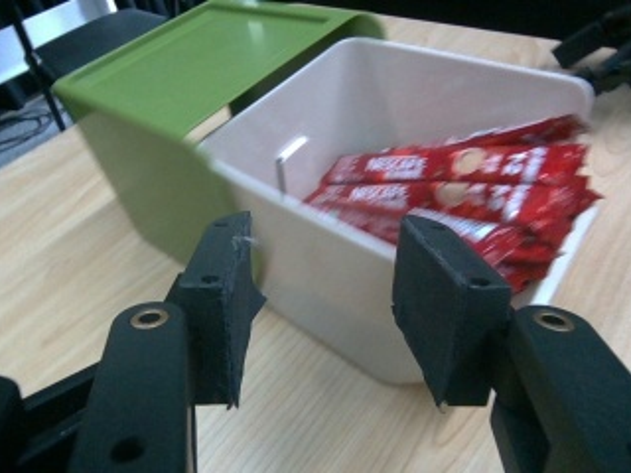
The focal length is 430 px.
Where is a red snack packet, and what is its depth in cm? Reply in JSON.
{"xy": [499, 164], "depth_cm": 20.1}
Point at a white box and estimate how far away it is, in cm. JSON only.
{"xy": [383, 93], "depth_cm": 26.0}
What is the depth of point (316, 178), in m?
0.278
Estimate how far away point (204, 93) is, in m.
0.212
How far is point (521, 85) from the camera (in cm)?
20.7
